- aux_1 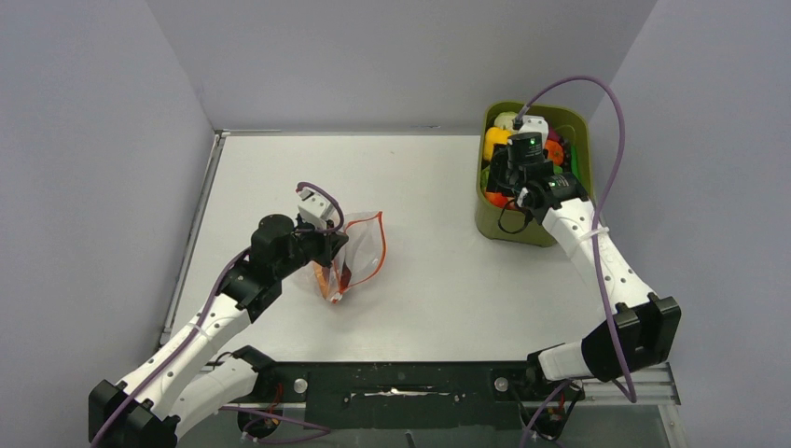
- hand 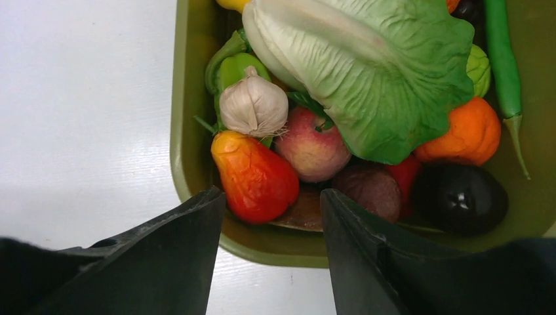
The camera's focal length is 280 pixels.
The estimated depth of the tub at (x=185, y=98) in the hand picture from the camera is nineteen centimetres.
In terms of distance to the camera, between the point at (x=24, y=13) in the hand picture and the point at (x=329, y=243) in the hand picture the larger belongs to the point at (x=24, y=13) in the hand picture.
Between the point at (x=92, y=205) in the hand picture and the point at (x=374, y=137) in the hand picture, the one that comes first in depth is the point at (x=374, y=137) in the hand picture.
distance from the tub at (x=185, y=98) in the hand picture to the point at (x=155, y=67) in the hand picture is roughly twenty-one centimetres
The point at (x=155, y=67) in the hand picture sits thirty-six centimetres from the camera.
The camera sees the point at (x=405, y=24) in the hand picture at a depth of eighteen centimetres.
